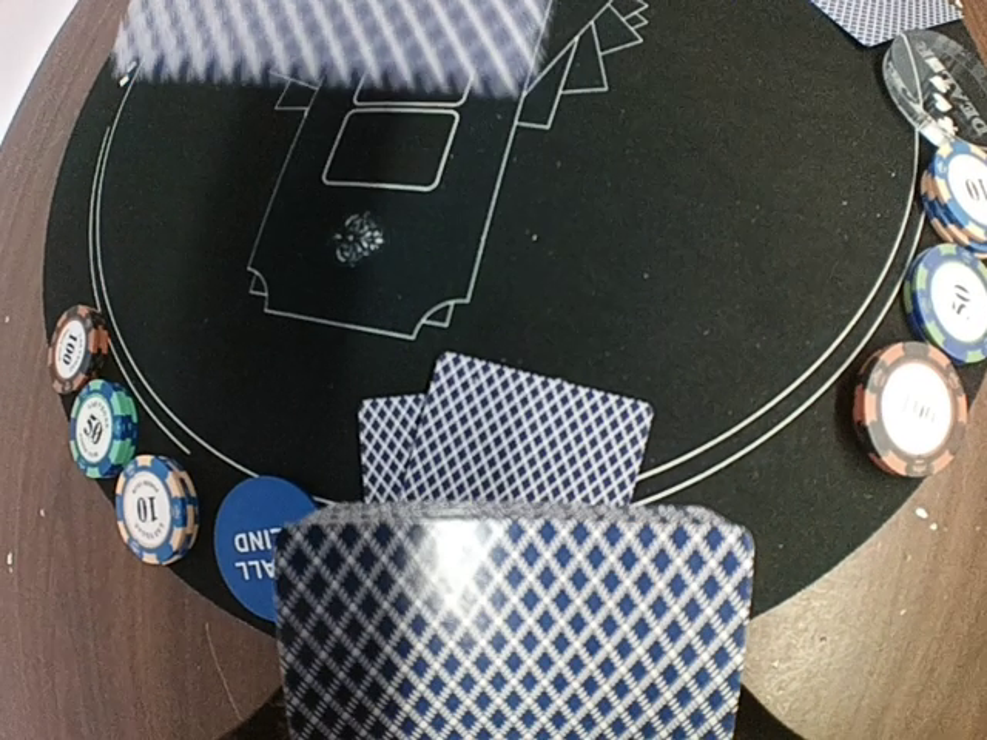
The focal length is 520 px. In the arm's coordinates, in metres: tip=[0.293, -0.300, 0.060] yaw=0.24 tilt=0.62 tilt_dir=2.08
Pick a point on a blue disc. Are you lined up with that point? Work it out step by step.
Blue disc: pixel (258, 507)
Where the gripper would land, going straight down: (512, 654)
Error right in the picture ≈ -0.091 m
Error up in the picture ≈ 0.022 m
Picture right, in the arm's axes = (cos(yaw), sin(yaw)) = (cos(0.24), sin(0.24)) = (0.971, 0.238)
Picture up, in the arm's axes = (-sin(yaw), cos(yaw)) = (-0.238, 0.971)
Move = error right · picture right + error up · picture up = -0.091 · (0.971, 0.238) + 0.022 · (-0.238, 0.971) = (-0.094, 0.000) m
Target = tip + move = (0.293, -0.300) + (-0.094, 0.000) = (0.199, -0.300) m
Length of the move = √((-0.094)² + 0.000²) = 0.094 m
Lined up (within 0.02 m)? 0.094 ≥ 0.02, so no
